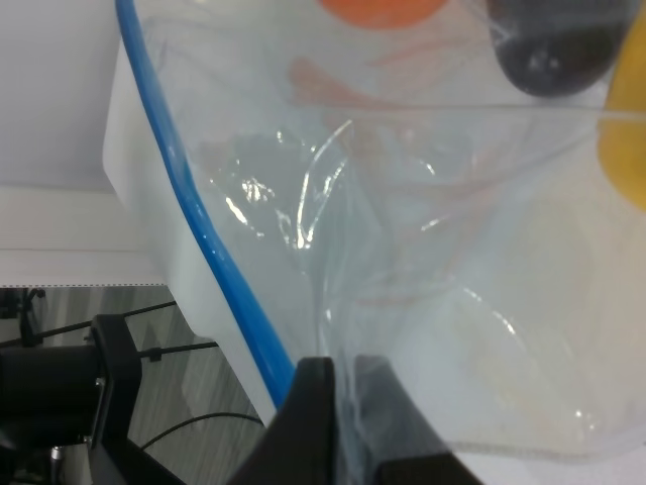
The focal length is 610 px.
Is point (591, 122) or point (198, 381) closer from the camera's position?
point (591, 122)

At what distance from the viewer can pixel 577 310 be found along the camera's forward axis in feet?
0.865

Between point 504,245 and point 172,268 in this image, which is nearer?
point 504,245

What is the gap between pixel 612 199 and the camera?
26.0cm

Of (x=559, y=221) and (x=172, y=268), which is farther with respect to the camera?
(x=172, y=268)

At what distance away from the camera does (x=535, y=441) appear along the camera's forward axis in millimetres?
266

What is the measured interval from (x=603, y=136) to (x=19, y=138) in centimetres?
88.7

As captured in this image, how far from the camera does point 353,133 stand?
382 mm

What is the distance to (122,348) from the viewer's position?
62.8 centimetres

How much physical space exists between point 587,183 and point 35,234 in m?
1.567

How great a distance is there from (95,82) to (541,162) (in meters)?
0.785

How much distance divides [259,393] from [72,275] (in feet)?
4.495

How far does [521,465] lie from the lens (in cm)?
27.2

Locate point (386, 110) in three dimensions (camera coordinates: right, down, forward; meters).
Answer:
(0.039, -0.082, 0.369)

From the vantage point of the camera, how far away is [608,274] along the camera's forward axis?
0.257 metres

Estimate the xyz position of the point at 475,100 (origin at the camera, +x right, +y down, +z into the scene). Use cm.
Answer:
(8.2, -7.7, 32.4)

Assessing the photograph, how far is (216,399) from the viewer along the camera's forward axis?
201.9 centimetres

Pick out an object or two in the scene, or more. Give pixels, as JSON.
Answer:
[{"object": "blue strip", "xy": [191, 202]}]
